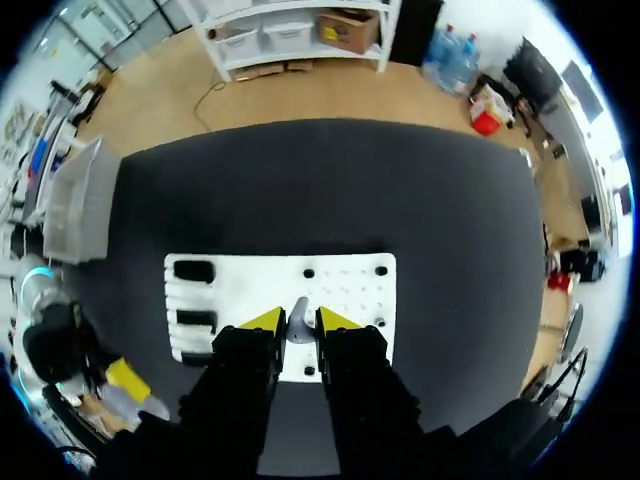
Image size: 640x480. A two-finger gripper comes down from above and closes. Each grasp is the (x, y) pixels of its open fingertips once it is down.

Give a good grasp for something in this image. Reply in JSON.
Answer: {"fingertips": [[198, 332], [202, 301]]}

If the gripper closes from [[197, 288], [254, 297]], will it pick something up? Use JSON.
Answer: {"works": false, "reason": "slips"}

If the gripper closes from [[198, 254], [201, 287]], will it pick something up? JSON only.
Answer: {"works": true}

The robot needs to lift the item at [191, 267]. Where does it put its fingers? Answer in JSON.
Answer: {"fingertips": [[199, 251], [199, 289]]}

